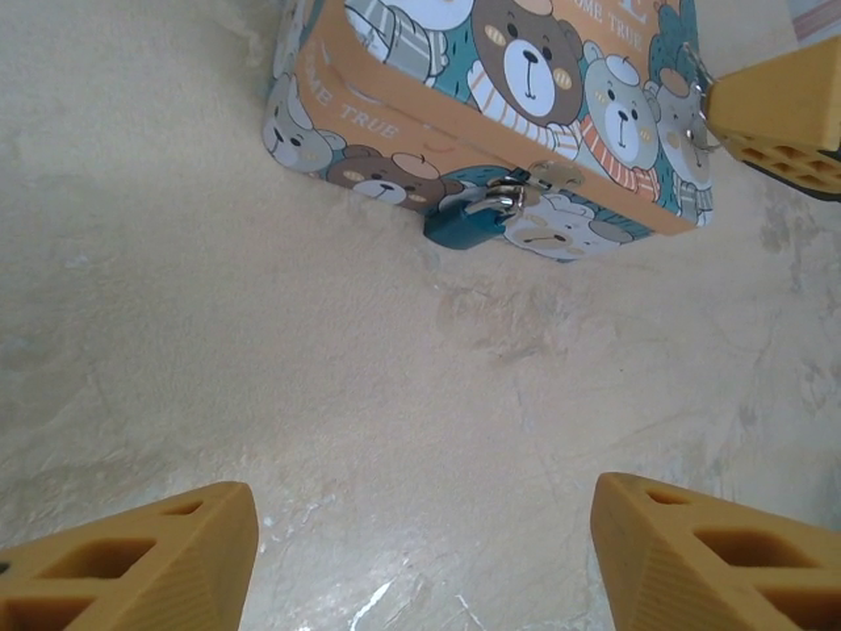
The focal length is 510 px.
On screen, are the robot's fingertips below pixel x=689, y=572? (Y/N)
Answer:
N
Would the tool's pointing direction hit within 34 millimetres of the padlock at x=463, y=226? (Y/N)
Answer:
Y
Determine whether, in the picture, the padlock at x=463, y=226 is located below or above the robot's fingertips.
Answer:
above
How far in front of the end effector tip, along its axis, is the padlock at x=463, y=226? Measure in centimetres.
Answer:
13.3
